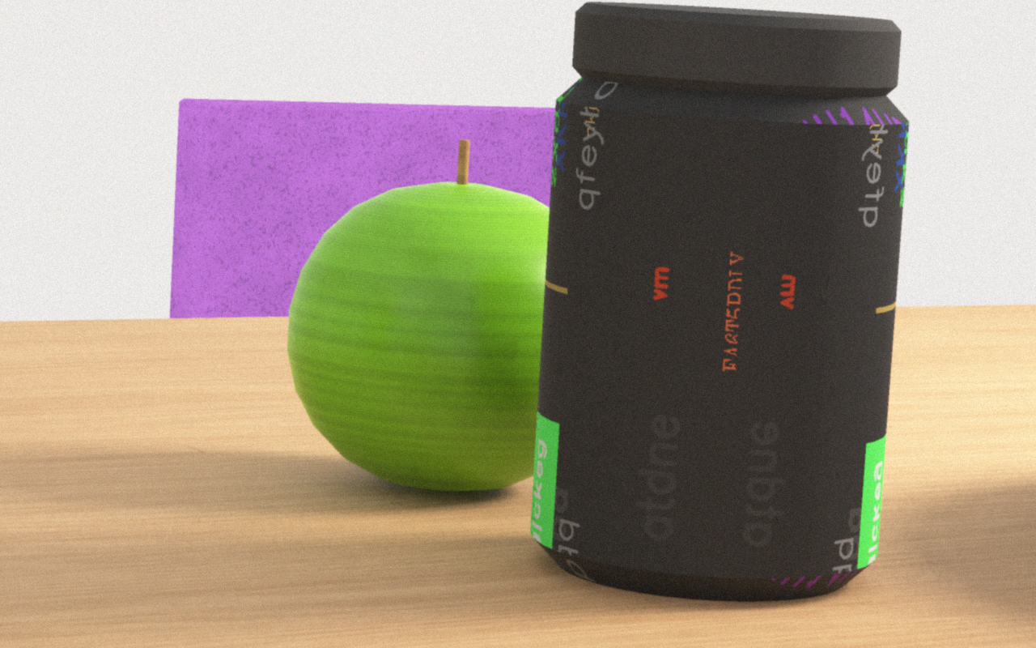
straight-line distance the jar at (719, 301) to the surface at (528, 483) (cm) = 14.3
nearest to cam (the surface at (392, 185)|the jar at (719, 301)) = jar at (719, 301)
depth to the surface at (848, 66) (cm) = 59.7
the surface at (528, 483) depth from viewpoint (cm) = 72.5
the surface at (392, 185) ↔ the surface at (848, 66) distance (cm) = 300.0
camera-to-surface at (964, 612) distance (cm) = 60.9
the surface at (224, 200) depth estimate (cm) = 347.7
